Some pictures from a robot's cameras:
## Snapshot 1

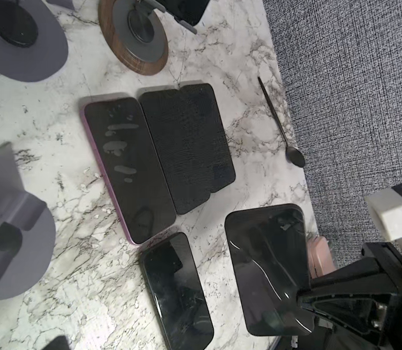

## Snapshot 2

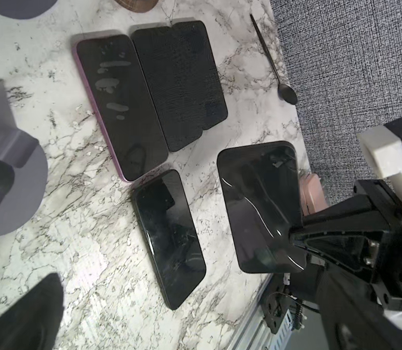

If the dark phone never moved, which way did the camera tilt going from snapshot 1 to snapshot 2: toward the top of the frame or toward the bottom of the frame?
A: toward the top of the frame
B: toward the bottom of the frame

B

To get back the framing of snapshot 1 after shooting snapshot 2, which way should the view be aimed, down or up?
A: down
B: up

B

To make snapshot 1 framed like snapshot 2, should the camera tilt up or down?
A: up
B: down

B

